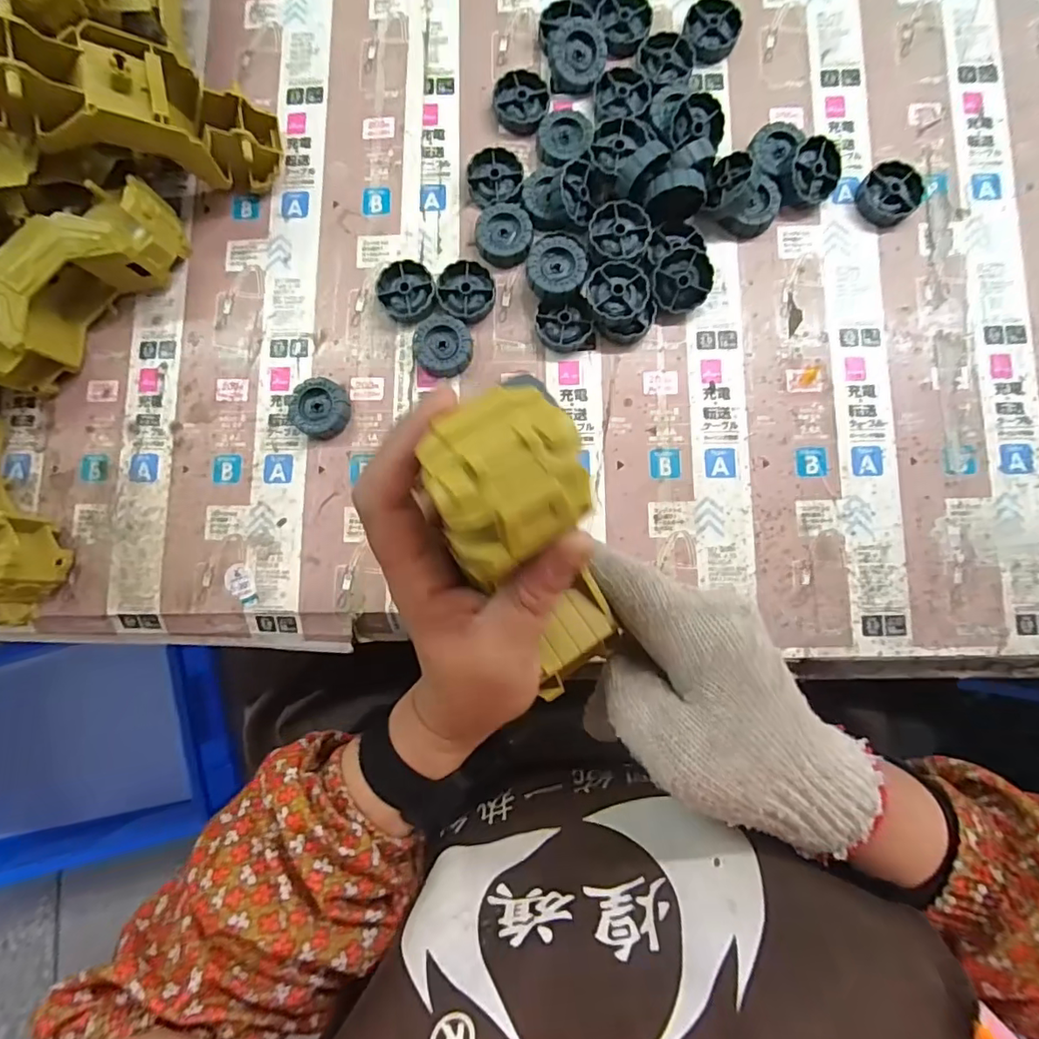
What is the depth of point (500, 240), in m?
0.358
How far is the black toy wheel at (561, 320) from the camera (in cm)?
36.2
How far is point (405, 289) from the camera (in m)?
0.356
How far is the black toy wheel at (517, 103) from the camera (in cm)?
37.4
